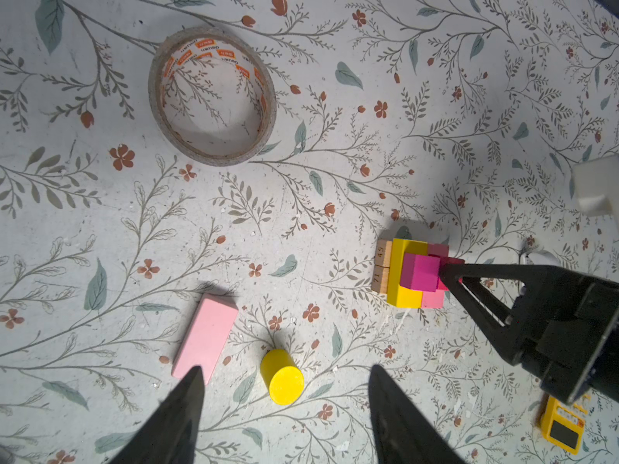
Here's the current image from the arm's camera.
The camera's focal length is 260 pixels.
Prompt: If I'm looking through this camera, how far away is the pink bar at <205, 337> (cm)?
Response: Somewhere near 19.6 cm.

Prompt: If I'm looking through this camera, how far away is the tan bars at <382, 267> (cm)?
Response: Somewhere near 26.6 cm.

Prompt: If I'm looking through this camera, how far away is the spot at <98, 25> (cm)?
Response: Somewhere near 17.0 cm.

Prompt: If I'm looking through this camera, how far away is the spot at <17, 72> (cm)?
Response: Somewhere near 15.3 cm.

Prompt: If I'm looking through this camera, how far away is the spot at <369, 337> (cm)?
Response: Somewhere near 27.9 cm.

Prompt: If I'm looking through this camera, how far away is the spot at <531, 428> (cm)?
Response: Somewhere near 40.1 cm.

